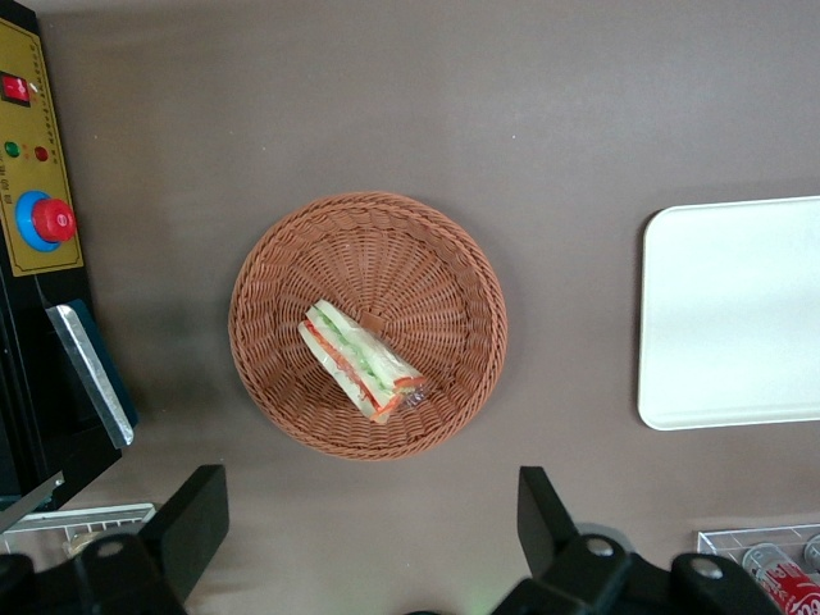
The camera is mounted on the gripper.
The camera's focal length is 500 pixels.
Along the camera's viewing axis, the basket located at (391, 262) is 54.7 cm out.
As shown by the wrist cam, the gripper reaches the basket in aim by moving up.
